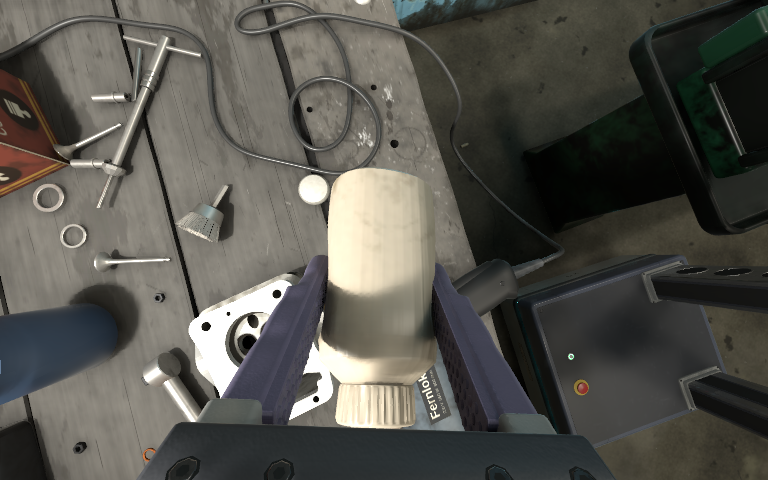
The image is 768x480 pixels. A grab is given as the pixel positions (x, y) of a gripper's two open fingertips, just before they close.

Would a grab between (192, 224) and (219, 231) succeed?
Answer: No

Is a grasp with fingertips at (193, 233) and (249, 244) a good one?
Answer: No

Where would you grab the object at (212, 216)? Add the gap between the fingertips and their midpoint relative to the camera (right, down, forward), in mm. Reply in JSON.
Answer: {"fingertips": [[196, 200], [235, 219]], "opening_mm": 50, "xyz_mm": [-193, -34, 331]}

